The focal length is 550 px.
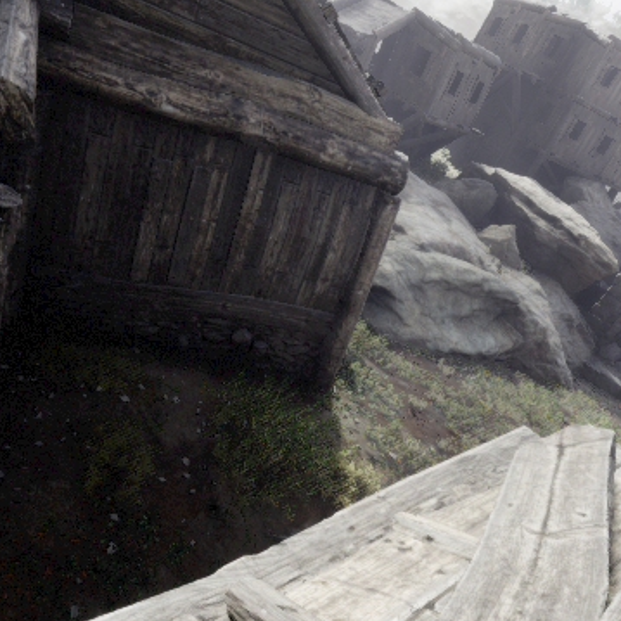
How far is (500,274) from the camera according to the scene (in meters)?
18.0

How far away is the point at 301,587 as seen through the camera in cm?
194

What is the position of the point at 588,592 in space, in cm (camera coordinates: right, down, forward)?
(90, 91, 172)

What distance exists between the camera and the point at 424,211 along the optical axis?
1837 centimetres

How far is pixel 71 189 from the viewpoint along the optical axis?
655cm

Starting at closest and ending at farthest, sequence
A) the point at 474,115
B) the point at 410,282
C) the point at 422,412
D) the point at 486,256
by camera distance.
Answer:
the point at 422,412
the point at 410,282
the point at 486,256
the point at 474,115

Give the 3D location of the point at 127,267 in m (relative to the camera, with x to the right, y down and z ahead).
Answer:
(-2.37, -0.54, 7.21)

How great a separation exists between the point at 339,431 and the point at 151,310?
3.42 m

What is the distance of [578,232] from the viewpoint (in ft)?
66.7

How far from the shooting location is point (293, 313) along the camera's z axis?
332 inches

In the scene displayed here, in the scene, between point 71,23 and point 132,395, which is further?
point 132,395

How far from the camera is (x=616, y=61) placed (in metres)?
28.7

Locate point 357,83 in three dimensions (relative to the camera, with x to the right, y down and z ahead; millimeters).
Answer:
(574, -2772, 7089)

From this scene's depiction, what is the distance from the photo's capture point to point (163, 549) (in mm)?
6205

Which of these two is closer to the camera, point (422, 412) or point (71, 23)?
point (71, 23)

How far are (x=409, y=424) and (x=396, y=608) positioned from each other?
8411mm

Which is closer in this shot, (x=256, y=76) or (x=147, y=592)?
(x=147, y=592)

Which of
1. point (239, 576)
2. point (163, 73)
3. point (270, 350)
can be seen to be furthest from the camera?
point (270, 350)

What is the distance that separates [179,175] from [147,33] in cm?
151

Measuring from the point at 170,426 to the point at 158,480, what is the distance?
76 centimetres

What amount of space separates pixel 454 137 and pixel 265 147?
22.8 meters

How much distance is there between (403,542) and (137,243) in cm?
568

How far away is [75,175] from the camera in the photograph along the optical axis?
6491 mm
